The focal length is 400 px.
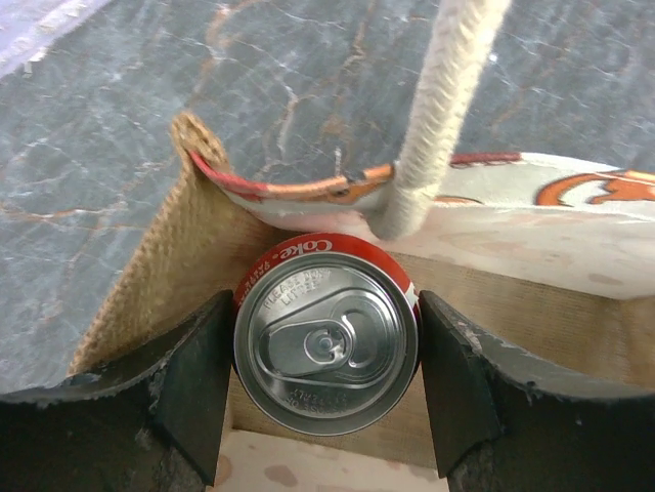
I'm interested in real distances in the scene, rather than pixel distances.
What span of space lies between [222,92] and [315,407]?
0.185 meters

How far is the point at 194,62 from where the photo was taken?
0.748 feet

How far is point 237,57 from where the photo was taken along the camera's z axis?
0.229 metres

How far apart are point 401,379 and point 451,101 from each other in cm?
8.3

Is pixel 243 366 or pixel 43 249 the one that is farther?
pixel 43 249

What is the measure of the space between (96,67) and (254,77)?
0.089 m

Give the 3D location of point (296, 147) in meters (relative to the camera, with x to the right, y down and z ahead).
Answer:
(-0.022, -0.057, 0.231)

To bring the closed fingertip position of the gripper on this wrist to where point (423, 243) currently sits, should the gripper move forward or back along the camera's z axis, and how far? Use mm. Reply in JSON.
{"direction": "forward", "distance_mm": 48}

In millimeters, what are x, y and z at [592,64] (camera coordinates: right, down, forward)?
(157, -110, 240)

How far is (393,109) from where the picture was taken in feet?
0.768

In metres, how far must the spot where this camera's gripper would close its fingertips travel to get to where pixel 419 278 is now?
0.092

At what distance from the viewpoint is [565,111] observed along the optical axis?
0.785 ft

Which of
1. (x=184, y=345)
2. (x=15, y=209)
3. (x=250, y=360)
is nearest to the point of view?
(x=184, y=345)

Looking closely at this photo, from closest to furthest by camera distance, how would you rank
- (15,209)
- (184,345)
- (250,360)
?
1. (184,345)
2. (250,360)
3. (15,209)

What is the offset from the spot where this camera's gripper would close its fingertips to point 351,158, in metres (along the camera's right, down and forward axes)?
(0.013, -0.070, 0.084)

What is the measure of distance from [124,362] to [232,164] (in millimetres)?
160

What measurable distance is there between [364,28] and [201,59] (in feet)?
0.319

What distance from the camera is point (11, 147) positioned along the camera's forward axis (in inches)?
8.75

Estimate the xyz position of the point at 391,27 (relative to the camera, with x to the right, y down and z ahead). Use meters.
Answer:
(0.034, -0.129, 0.234)

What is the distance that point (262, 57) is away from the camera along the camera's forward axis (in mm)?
230

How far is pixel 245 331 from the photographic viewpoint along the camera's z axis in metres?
0.116

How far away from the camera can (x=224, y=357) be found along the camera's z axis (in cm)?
12.2

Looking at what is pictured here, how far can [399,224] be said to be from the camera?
0.361 feet

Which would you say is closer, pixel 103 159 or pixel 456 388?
pixel 456 388

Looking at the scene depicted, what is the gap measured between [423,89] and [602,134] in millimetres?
232

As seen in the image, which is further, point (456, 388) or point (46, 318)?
point (46, 318)

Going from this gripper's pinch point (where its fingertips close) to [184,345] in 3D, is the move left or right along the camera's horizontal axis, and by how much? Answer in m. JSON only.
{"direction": "left", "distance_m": 0.033}
